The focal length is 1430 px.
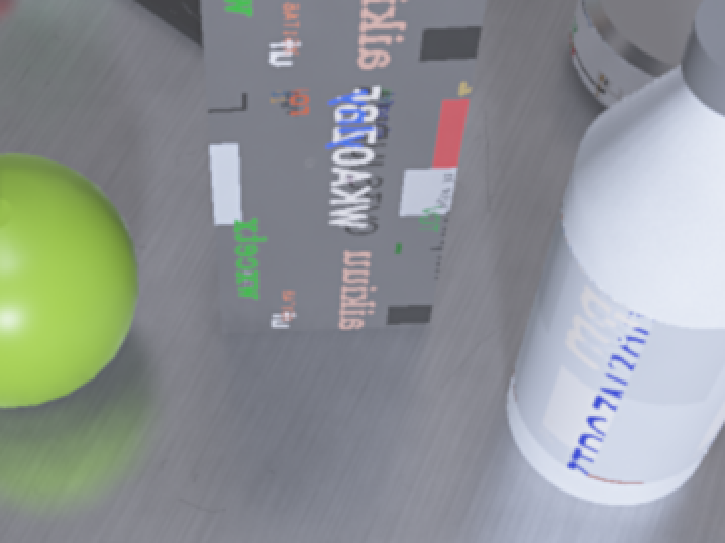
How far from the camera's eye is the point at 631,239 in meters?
0.34

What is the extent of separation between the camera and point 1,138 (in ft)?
1.68

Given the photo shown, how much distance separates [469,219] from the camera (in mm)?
503

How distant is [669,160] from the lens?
0.33m

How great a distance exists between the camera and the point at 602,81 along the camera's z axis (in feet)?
1.71

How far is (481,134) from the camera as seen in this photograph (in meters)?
0.52
